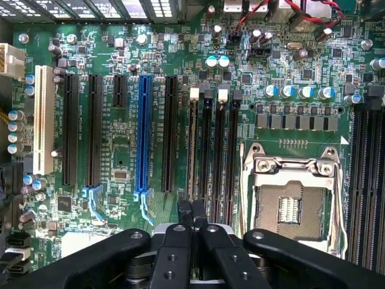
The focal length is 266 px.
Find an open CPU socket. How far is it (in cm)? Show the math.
Pixel: (290, 201)
Edge pixels: (241, 197), (341, 202)
Size in pixels = sqrt((341 - 241)**2 + (202 - 197)**2) = 100 px
Real size ~ 7.5 cm
Depth = focal length * real size / size in pixels = 266 * 7.5 / 100 = 19.9 cm
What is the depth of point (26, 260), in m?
0.225
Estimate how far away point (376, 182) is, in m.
0.198
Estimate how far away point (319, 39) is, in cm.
19.7
